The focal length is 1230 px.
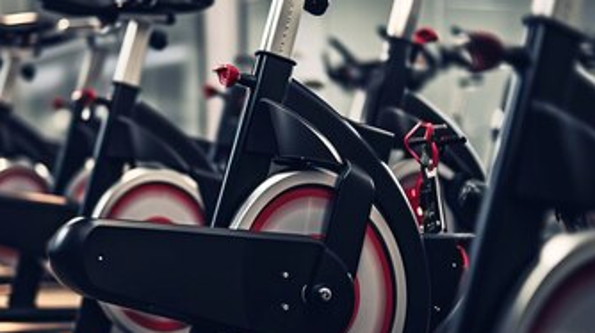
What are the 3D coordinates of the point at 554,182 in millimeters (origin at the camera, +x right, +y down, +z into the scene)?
(315, 19, 1530)

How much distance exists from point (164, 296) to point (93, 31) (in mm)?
1816

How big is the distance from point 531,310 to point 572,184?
0.17 metres

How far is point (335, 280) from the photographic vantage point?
7.23 ft

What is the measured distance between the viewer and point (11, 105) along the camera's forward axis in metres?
4.78

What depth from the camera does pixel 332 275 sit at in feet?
7.22

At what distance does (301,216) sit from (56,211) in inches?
56.9

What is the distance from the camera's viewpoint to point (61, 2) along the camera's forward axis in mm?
3173

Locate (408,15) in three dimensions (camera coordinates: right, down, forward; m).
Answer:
(0.29, -0.39, 3.18)

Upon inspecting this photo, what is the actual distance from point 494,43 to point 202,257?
0.74m

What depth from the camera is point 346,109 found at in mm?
7396

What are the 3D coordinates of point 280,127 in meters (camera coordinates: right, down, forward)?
(-0.03, -0.07, 2.26)

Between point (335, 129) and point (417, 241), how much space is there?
10.6 inches

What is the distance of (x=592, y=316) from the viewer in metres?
1.54

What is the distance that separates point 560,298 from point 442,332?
1.02 meters

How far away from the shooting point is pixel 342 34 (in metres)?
7.52

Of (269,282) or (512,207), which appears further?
(269,282)

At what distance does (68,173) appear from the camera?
385 cm

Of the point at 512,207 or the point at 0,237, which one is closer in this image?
the point at 512,207

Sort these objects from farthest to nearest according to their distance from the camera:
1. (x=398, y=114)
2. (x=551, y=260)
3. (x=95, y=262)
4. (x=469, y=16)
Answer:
(x=469, y=16)
(x=398, y=114)
(x=95, y=262)
(x=551, y=260)

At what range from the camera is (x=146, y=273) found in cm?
208

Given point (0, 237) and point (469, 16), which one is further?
point (469, 16)

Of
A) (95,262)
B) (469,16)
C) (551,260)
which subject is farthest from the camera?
(469,16)
